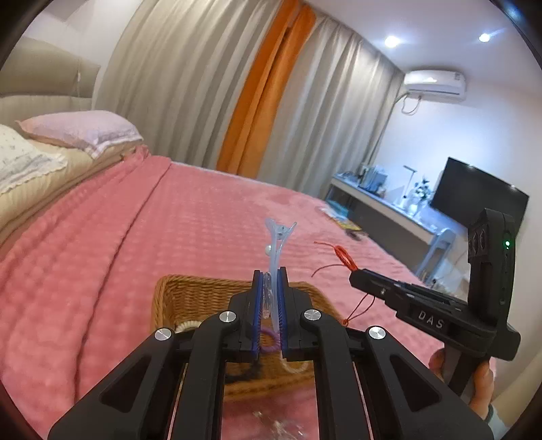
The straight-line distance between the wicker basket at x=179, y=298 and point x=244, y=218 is 0.47 m.
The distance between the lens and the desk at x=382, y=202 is 1.58 m.
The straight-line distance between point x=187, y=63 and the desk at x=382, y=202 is 2.10 m.
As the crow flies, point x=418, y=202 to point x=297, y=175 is 1.31 m.
